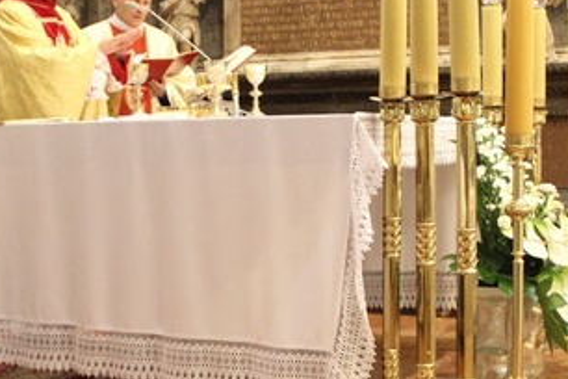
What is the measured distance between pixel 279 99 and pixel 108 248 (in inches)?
147

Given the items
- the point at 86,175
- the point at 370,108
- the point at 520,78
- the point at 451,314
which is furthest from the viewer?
the point at 370,108

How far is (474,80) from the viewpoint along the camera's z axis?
11.7 ft

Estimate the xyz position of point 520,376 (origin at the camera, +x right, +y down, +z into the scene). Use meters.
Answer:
(0.73, 0.57, 3.78)

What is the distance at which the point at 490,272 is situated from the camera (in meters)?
4.23

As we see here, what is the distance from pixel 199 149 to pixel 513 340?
125 cm

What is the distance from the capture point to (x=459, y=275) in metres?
3.63

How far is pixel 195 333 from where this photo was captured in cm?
423

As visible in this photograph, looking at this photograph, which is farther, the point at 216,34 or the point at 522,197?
the point at 216,34

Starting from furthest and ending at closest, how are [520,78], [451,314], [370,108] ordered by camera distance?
[370,108], [451,314], [520,78]

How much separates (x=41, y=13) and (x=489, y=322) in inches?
92.5

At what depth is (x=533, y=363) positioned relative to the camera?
4.53 metres

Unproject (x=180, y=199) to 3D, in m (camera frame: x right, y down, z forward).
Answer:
(-0.36, 0.04, 4.28)

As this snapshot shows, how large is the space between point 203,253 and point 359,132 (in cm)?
71

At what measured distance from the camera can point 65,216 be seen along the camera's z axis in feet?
15.0

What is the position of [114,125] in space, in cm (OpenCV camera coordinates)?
(-60, -23, 442)

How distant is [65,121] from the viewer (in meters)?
4.67

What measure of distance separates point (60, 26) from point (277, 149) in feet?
5.66

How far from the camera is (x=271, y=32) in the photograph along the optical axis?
26.7 ft

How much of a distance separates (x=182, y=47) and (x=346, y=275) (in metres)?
4.33

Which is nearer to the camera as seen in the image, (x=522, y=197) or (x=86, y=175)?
(x=522, y=197)

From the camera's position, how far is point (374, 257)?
5.04 m
